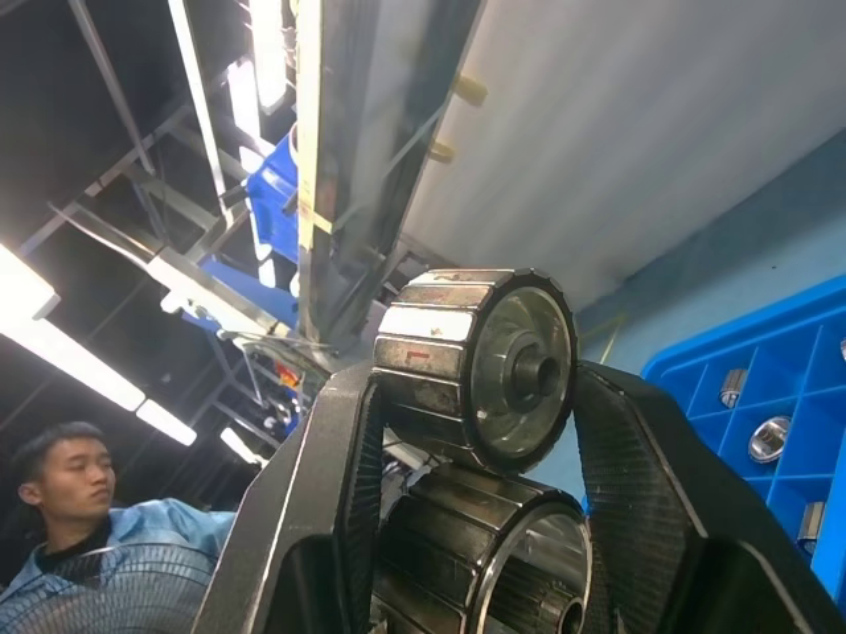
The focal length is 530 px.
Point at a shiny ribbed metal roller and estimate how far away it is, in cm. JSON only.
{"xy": [473, 362], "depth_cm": 8.4}
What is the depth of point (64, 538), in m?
0.922
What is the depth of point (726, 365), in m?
0.403
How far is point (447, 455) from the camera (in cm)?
9.2
